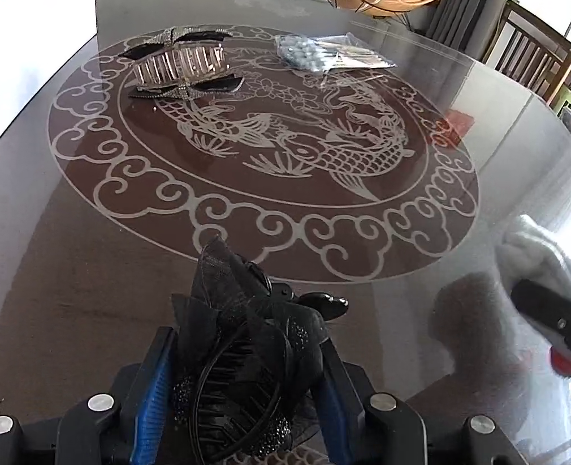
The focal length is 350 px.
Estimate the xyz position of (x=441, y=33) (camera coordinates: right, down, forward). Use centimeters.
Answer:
(123.1, -149.2, 214.8)

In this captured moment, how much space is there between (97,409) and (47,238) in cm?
11.9

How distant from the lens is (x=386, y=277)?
18.4 cm

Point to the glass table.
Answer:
[444, 149]

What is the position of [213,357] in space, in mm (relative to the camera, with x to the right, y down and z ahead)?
(-20, 36, 96)

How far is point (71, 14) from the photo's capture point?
0.226 m

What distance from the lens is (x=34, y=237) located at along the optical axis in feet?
0.475

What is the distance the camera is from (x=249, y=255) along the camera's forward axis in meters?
0.171

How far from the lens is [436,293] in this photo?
0.187m

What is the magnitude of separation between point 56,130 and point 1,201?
0.067 m

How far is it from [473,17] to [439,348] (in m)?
2.636

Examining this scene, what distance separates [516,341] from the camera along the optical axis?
0.594ft

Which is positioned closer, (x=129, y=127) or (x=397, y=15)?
(x=129, y=127)

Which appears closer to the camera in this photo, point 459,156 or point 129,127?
point 129,127

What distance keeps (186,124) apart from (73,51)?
170 millimetres

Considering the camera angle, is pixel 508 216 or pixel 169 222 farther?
pixel 508 216

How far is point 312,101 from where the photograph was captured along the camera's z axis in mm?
275

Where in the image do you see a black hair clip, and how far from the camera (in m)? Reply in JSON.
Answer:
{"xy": [247, 353], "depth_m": 0.098}

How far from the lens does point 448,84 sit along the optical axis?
0.409m
